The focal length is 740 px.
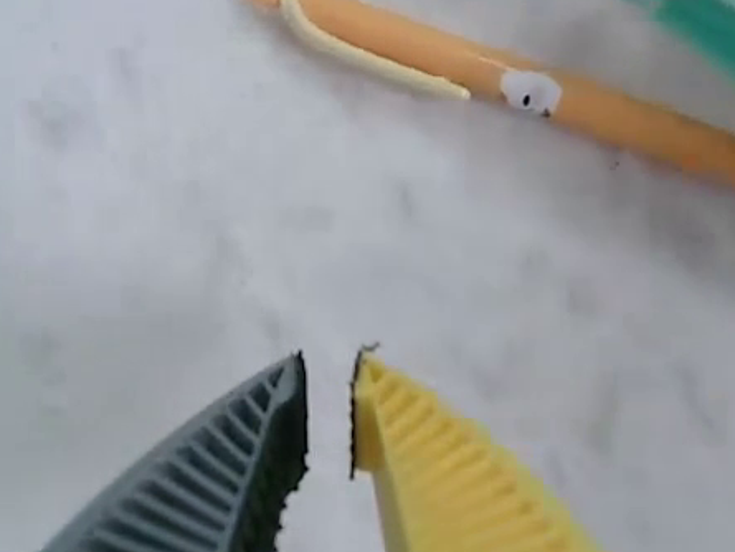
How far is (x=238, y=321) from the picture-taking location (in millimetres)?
191

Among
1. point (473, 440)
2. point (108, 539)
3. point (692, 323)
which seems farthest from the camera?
point (692, 323)

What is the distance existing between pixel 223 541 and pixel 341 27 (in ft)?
0.44

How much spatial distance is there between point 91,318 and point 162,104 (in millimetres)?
58

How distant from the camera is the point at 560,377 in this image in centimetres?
18.6

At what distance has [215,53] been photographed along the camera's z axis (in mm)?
191

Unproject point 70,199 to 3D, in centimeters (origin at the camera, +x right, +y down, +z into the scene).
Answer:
(-7.8, -2.0, 19.4)

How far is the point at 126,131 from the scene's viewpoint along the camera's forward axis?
193mm

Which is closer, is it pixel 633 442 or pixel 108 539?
pixel 108 539

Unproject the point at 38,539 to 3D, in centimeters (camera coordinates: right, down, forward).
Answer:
(-8.5, 6.8, 19.5)

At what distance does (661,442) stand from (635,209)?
5.7 centimetres

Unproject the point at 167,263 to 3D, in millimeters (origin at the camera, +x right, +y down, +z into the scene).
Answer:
(-52, -3, 192)

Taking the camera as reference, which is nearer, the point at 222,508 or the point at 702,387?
the point at 222,508

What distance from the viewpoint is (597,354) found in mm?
185

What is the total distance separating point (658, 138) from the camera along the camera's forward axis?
0.18m

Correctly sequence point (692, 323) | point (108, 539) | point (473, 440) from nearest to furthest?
point (108, 539)
point (473, 440)
point (692, 323)

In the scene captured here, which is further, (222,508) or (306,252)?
(306,252)

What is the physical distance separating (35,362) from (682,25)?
0.17m

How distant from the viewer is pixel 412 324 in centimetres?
18.8

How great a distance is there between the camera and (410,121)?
0.615ft

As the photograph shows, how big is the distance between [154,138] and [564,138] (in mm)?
104

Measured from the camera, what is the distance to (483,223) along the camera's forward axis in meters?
0.19

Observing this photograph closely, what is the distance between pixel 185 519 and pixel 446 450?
1.52 inches
